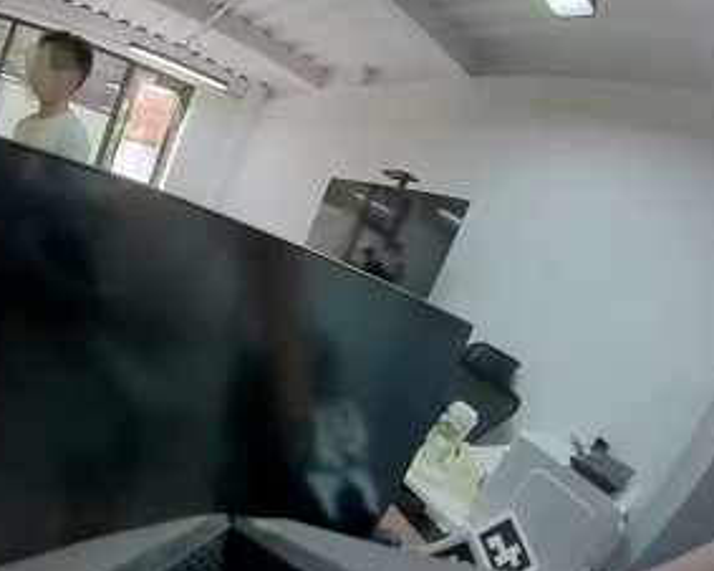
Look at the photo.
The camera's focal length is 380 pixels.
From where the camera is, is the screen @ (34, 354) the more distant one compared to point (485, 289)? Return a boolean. false
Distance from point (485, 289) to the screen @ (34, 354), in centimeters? 239.2cm
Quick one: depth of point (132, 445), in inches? 8.0in
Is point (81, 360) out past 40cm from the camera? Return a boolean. false
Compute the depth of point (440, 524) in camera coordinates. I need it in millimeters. 866mm
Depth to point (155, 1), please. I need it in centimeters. 279.4cm
